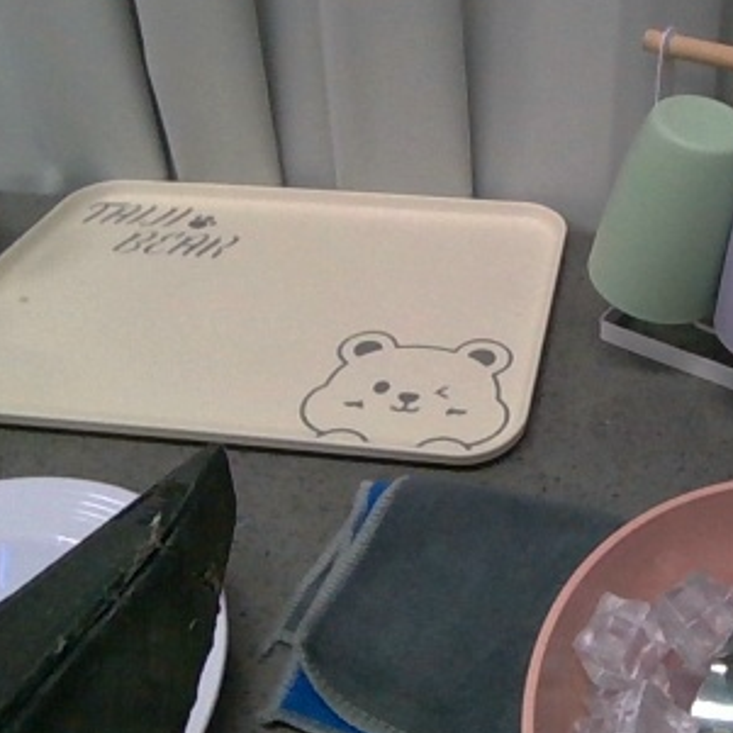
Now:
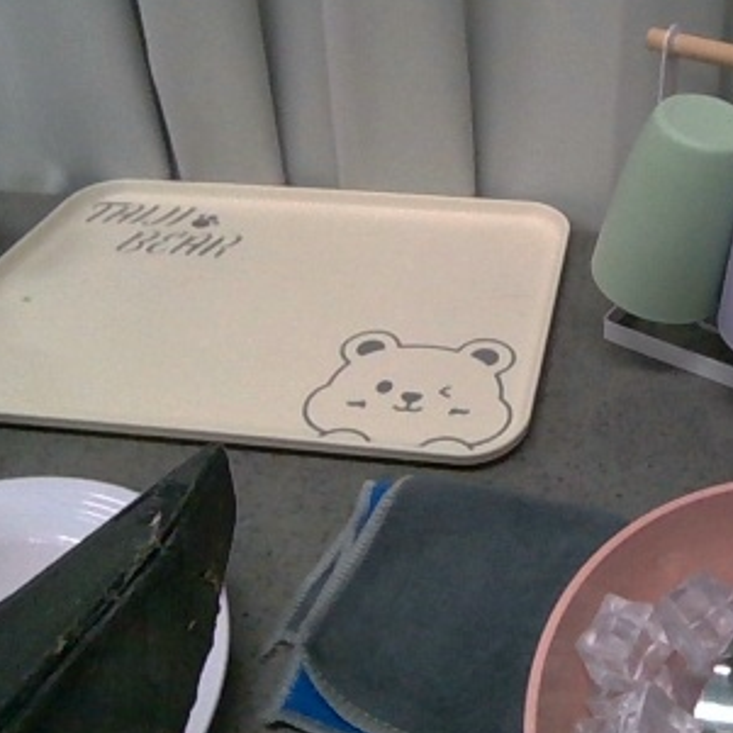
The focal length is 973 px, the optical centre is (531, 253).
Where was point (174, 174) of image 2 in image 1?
[171, 174]
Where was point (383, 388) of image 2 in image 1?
[380, 388]
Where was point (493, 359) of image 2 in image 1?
[490, 359]
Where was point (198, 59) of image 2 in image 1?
[195, 60]
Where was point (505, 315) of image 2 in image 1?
[502, 315]
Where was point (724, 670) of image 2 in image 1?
[721, 669]
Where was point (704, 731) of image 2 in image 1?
[701, 729]
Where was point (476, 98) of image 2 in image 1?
[473, 99]
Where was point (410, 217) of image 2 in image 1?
[407, 218]
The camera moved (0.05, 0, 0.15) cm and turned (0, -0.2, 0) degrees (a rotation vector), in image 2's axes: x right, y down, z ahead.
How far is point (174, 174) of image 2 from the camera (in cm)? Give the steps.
Same point in image 1: (171, 174)
Lens distortion: small
Corrected for the turn = (171, 174) rotated by (0, 0.2, 0) degrees = (175, 174)
Parallax in x = 175 − 174 = 1 px, too small to triangulate
Depth ≈ 75.8 cm
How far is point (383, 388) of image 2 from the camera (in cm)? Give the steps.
Same point in image 1: (380, 388)
Lens distortion: small
Corrected for the turn = (380, 388) rotated by (0, 0.2, 0) degrees = (383, 388)
Parallax in x = 383 − 383 = 0 px, too small to triangulate
Depth ≈ 55.6 cm
